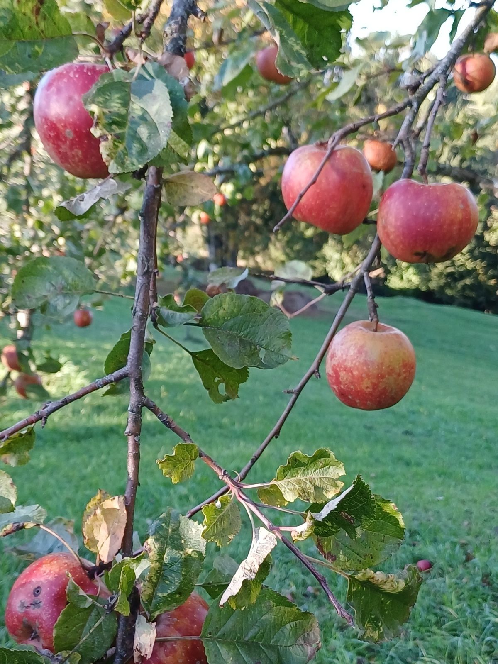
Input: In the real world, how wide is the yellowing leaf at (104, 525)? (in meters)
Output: About 0.025 m.
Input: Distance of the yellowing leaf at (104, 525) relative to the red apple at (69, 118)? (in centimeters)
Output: About 28.1 cm.
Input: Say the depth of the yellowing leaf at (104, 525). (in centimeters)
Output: About 48.9 cm.
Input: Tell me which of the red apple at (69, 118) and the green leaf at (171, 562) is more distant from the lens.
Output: The red apple.
